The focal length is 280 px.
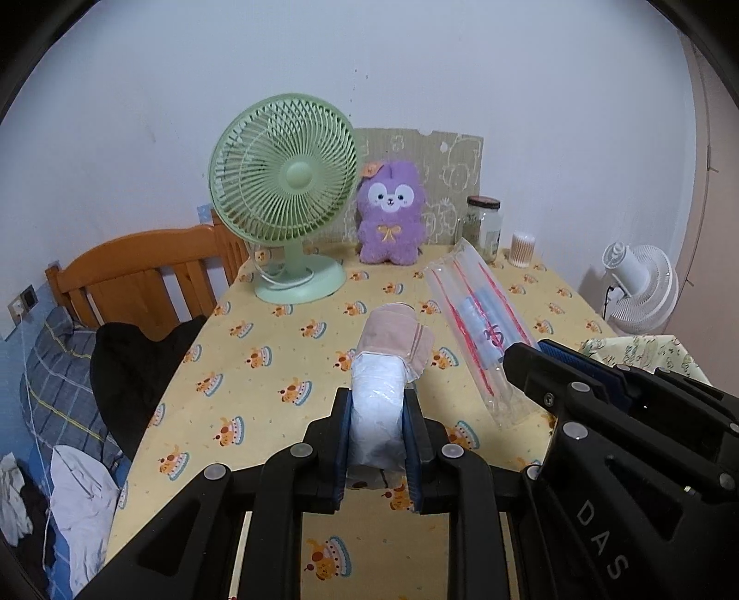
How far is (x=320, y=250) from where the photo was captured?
2.072ft

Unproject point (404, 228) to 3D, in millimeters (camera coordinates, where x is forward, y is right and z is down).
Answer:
(538, 64, -186)

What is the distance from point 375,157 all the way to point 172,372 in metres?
0.76

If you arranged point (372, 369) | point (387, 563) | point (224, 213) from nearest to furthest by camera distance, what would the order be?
point (372, 369) < point (387, 563) < point (224, 213)

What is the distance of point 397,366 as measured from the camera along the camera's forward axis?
12.0 centimetres

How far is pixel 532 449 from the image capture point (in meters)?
0.23

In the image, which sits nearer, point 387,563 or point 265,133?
point 387,563

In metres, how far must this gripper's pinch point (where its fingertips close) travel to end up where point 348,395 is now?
0.02

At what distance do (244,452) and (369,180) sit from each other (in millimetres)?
531

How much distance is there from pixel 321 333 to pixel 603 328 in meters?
0.48

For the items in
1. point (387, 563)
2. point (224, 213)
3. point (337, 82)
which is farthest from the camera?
point (337, 82)

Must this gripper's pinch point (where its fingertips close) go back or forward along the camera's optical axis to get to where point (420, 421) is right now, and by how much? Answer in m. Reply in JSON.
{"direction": "back", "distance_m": 0.035}

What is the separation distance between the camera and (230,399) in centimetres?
29.5

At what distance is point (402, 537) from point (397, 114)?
696mm

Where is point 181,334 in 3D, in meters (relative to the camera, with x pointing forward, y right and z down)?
(0.711, -0.571, 0.035)

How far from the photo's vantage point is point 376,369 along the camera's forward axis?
12.0 cm

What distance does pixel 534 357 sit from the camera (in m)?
0.10

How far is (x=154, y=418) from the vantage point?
0.26m

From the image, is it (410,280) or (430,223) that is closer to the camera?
(410,280)

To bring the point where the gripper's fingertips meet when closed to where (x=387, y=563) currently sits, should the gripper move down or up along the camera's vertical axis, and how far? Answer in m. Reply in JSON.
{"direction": "down", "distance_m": 0.149}

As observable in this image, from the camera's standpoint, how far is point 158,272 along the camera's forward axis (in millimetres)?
630

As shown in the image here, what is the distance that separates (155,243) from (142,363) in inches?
12.62

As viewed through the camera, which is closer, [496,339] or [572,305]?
[496,339]

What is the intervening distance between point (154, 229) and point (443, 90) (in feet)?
2.62

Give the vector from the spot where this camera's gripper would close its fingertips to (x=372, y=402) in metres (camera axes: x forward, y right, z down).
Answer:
(-0.025, 0.000, -0.004)

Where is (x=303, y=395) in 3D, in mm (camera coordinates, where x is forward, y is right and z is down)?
(304, -77, 81)

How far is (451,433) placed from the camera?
0.854 ft
